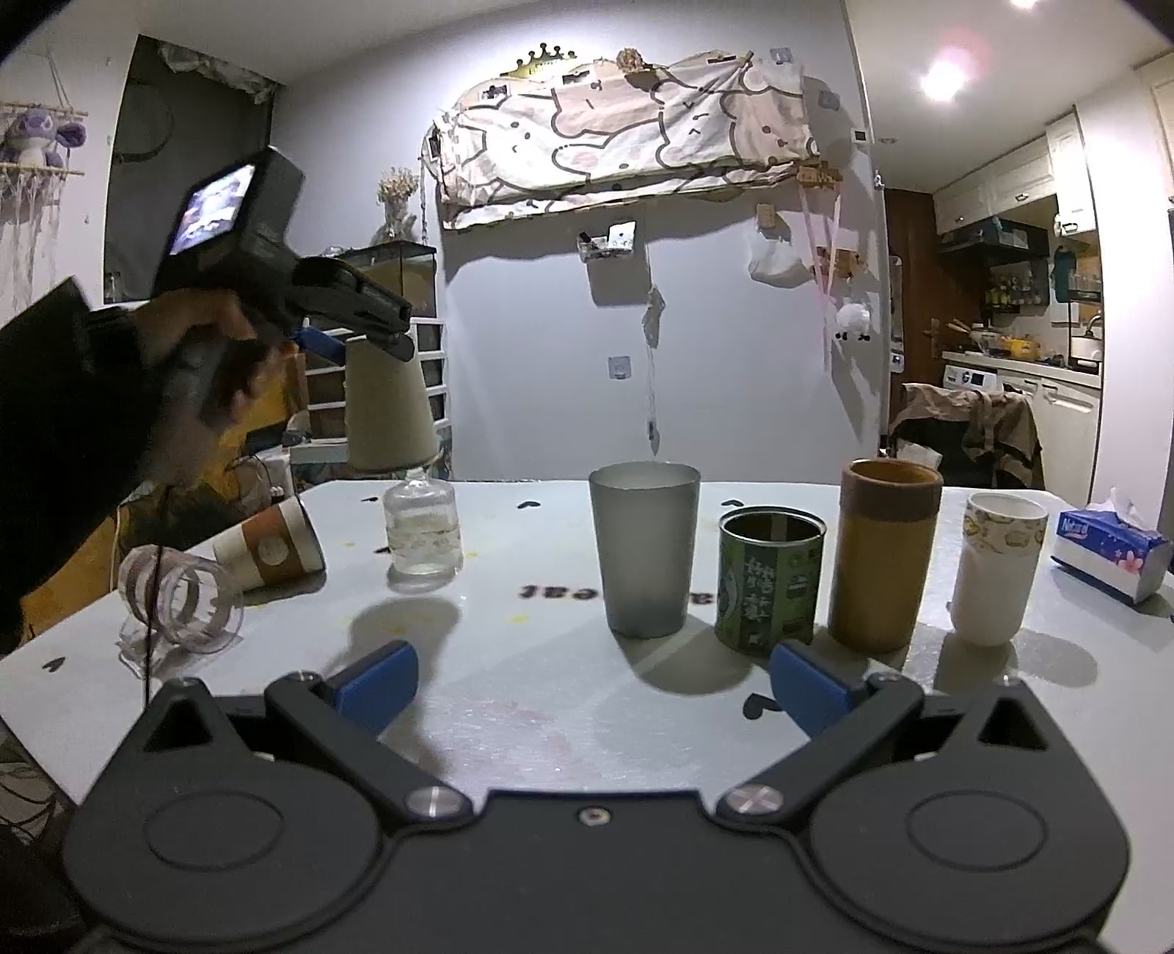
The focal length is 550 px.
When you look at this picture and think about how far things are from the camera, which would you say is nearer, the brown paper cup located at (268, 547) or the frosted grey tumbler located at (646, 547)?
frosted grey tumbler
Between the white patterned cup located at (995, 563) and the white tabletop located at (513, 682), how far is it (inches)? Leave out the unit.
12.6
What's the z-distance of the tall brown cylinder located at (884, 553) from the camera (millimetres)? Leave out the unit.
307
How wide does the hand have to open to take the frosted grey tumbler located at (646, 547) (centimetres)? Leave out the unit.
6.4
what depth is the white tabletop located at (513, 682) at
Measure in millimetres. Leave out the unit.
327
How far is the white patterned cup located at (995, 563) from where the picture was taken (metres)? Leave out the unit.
0.285
